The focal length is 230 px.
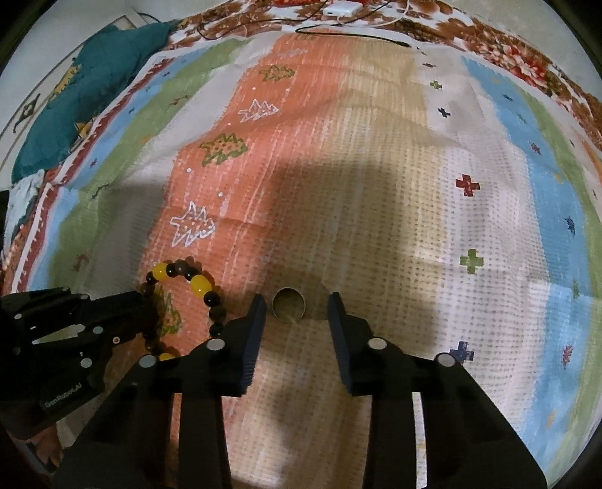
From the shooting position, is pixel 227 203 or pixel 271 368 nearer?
pixel 271 368

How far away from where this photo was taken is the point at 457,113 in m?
0.17

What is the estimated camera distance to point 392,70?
20.8 cm

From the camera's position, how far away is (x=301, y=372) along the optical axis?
0.11 metres

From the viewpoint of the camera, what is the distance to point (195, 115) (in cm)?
20.8

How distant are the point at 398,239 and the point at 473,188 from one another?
7.8cm

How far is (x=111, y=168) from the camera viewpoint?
205mm

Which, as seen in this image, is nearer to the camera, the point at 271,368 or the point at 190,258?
the point at 271,368

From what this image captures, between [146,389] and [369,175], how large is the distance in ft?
0.54

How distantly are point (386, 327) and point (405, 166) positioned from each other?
10.9 cm

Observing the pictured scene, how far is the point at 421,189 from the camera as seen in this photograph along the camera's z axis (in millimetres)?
138

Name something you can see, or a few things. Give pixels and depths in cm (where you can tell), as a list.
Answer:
- white charger [344,9]
- striped cloth [489,225]: 11.9 cm
- teal cloth [86,97]
- small metal ring [289,303]

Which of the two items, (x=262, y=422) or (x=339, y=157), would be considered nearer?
(x=262, y=422)

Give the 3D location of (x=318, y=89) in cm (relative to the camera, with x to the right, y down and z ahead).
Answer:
(1.9, -16.2, 19.8)

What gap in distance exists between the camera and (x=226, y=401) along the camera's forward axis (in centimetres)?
10.6

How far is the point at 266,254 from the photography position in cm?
13.7

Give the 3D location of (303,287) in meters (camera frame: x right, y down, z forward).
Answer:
(0.002, 0.023, 0.127)

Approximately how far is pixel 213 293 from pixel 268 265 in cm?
3.7
